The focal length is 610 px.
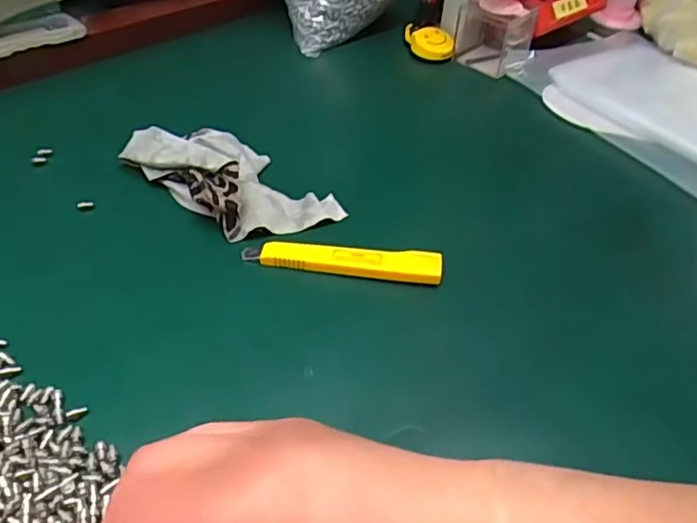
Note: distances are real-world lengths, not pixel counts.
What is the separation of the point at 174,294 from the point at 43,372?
0.271ft

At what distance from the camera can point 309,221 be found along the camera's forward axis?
0.420 meters

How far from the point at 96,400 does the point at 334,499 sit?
0.179 metres

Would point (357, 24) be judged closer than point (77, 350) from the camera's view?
No

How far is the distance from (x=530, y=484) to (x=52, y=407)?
0.232m

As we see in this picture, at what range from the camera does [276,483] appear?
0.595 feet

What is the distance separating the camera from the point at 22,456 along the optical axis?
0.280 meters

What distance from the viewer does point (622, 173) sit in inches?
19.47

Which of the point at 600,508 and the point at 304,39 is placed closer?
the point at 600,508

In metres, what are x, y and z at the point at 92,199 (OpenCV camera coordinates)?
(-0.178, -0.043, 0.424)

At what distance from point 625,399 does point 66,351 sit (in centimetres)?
43.1

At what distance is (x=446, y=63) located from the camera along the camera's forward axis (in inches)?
24.45

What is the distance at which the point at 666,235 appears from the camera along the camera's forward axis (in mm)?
461

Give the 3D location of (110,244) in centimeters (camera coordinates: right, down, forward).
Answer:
(-15.5, -1.1, 39.7)

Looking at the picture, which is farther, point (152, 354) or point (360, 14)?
point (360, 14)

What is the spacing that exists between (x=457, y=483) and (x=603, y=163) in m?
0.384

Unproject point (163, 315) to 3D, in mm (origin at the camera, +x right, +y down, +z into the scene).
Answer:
(-107, 32, 354)

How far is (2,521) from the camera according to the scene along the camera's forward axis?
256 mm

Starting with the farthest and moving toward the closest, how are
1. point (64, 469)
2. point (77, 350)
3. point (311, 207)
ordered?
point (311, 207)
point (77, 350)
point (64, 469)

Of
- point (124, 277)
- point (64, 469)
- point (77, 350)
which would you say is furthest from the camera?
point (124, 277)

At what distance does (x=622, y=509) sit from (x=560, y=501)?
2.2 cm

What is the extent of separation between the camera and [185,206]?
0.429 m

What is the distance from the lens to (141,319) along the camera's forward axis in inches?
13.85
